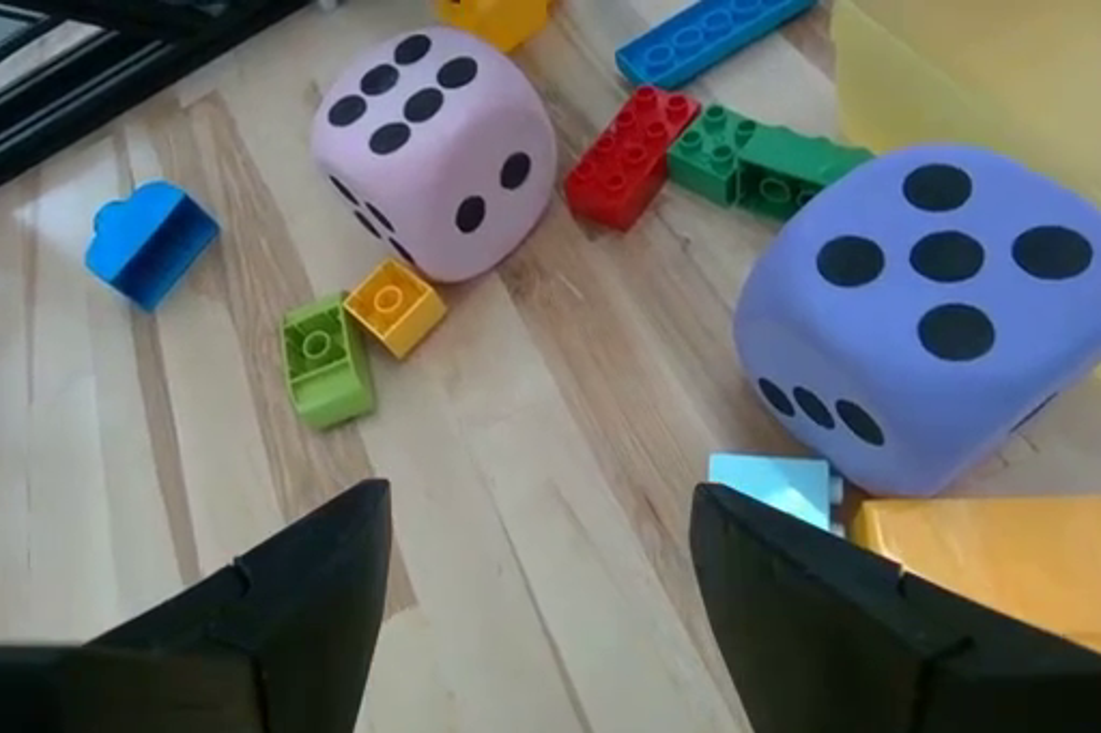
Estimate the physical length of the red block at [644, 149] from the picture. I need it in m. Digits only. 0.07
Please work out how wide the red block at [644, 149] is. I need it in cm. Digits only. 4
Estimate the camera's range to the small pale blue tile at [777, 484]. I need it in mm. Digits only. 236
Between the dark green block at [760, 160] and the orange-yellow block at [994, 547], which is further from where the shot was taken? dark green block
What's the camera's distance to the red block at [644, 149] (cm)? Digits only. 31
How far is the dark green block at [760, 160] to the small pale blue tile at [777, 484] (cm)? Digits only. 13
